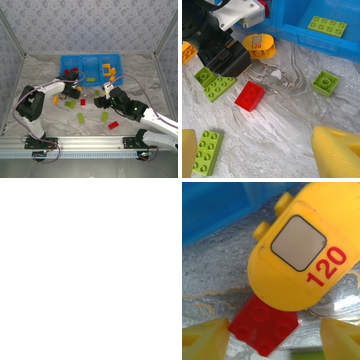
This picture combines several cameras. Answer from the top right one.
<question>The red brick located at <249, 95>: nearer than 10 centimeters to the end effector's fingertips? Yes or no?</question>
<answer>no</answer>
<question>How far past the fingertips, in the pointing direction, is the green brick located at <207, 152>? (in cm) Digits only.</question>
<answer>13.1</answer>
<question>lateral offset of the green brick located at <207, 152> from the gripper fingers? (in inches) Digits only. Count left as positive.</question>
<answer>2.8</answer>
